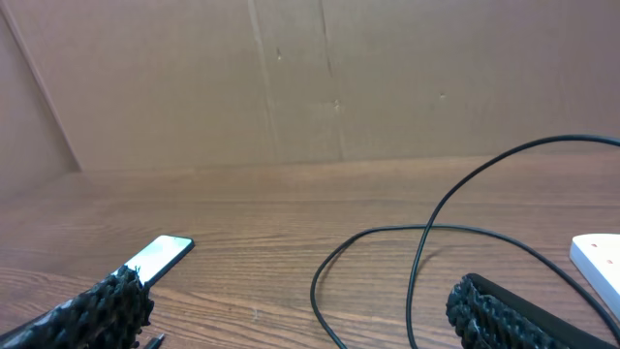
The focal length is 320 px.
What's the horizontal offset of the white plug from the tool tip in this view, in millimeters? Right 268 mm
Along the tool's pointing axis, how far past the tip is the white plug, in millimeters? 166 mm
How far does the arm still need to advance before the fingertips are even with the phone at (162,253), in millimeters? 288 mm
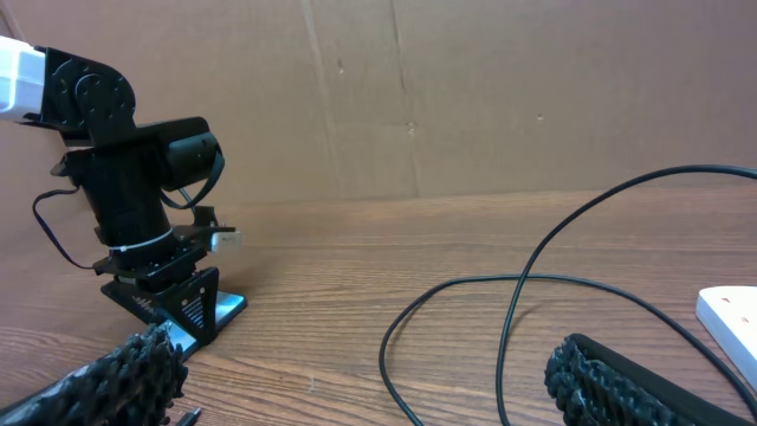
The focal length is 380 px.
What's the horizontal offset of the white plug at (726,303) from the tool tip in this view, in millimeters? Right 267 mm
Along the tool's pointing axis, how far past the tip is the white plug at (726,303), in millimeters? 165 mm
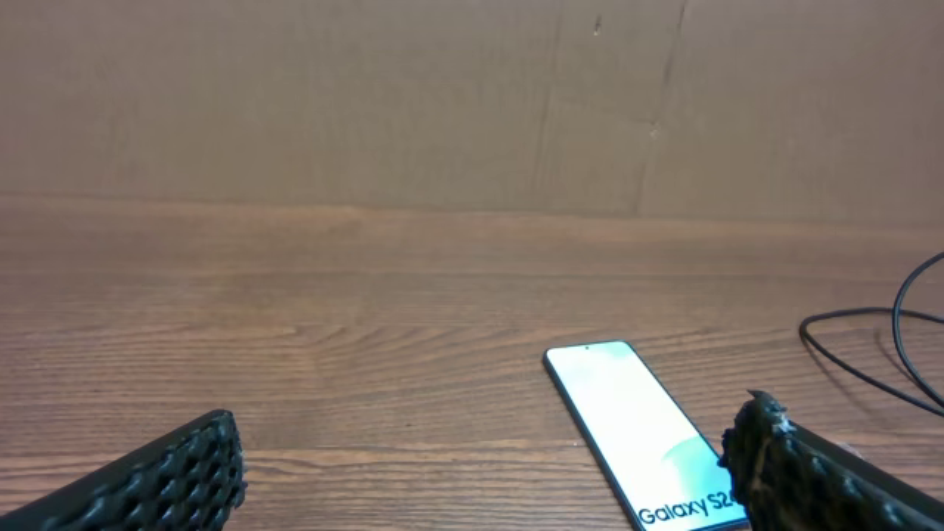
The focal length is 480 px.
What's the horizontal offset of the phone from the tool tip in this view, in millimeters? Right 114 mm
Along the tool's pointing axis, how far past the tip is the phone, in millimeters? 141 mm
